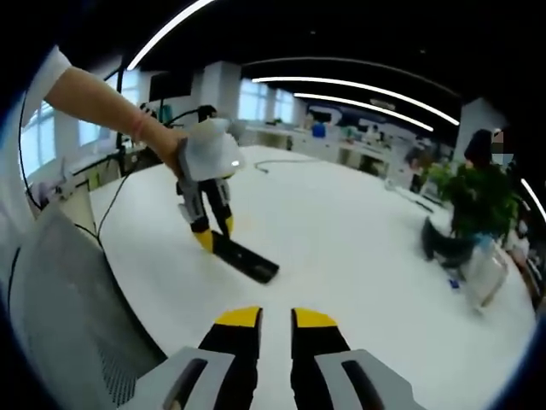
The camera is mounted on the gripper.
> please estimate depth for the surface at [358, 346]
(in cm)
17.0 cm
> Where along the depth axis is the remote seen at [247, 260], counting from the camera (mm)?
270 mm
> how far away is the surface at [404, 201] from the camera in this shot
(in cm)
66.4 cm
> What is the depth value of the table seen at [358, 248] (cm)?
34.8 cm
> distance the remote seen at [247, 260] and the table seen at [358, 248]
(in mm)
231 mm
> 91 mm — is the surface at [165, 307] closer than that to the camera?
No
